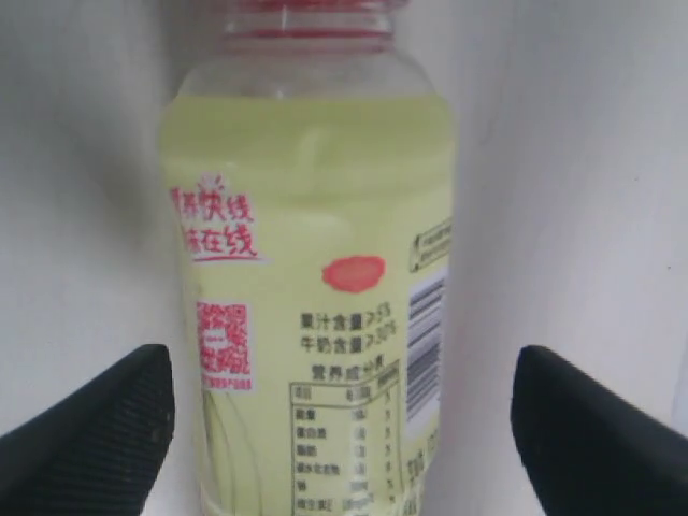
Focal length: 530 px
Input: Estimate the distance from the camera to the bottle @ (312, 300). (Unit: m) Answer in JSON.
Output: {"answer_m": 0.097}
